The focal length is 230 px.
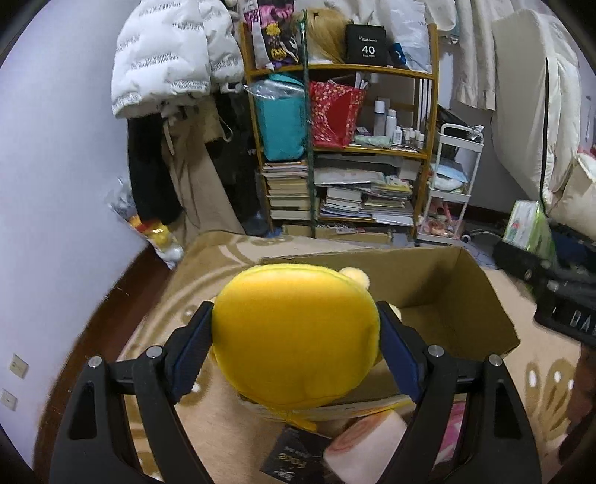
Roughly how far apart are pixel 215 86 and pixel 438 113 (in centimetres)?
81.1

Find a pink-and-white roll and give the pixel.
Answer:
(367, 439)

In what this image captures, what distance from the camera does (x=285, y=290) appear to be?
0.10 metres

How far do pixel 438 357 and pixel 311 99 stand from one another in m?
0.84

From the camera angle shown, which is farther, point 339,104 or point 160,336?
point 339,104

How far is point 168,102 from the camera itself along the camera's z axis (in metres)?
0.54

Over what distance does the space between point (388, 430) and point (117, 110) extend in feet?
2.58

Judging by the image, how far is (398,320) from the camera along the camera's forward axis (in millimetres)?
90

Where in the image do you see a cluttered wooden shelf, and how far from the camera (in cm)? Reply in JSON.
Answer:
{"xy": [350, 149], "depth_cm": 80.0}

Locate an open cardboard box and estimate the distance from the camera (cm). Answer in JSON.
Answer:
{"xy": [484, 298], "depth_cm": 18.0}

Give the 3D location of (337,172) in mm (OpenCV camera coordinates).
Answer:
(180, -295, 920)

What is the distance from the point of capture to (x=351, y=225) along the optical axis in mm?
1048

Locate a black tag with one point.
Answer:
(294, 460)

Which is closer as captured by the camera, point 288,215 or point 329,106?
point 329,106

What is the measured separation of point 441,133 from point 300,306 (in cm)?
86.8

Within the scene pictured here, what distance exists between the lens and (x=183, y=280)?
390 mm

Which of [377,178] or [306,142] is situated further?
[377,178]

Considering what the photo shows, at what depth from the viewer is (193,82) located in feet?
1.52

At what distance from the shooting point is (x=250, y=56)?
2.010 feet

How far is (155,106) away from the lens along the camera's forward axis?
19.49 inches

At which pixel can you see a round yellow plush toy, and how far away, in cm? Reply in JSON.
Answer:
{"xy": [296, 335], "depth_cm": 9.4}

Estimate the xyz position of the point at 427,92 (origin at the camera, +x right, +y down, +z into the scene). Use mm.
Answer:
(516, -586, 638)
